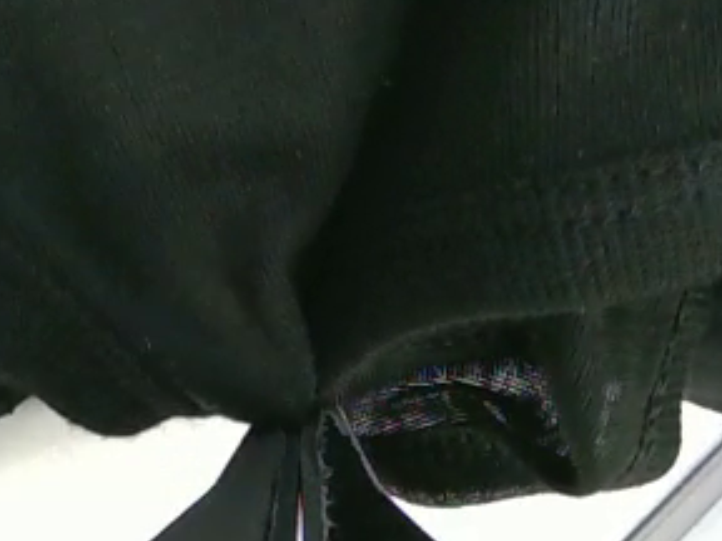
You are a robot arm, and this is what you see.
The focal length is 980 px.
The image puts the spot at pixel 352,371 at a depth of twelve centimetres.
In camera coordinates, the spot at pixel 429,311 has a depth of eleven centimetres.
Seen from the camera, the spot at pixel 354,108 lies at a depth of eleven centimetres.
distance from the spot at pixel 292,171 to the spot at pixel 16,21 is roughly three centimetres
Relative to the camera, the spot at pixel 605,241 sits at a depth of ten centimetres.
